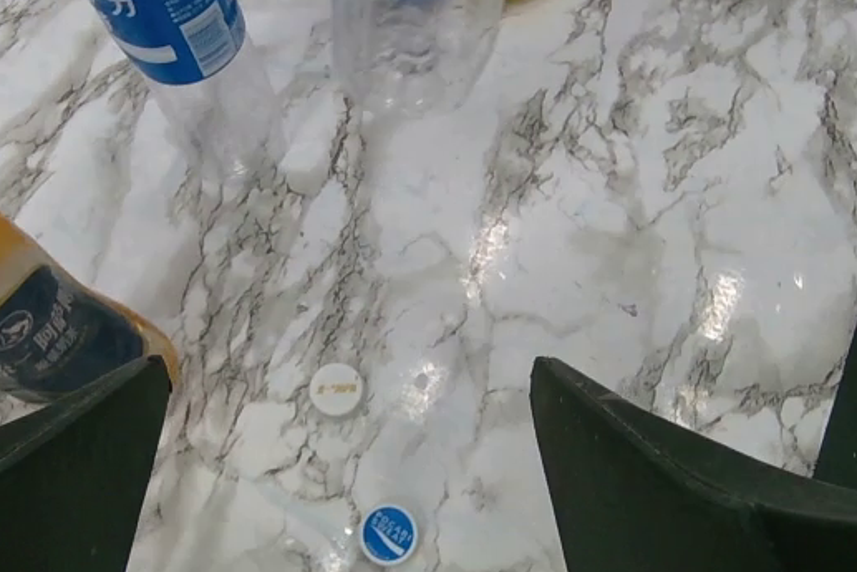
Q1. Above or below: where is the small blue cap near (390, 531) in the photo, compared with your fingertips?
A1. below

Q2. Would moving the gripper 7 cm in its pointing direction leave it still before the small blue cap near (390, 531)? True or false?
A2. false

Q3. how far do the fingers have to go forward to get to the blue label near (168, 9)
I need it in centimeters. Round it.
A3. roughly 19 cm

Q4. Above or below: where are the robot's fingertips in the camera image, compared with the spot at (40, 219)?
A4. below

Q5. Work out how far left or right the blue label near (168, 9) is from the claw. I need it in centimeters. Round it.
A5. left: 8 cm

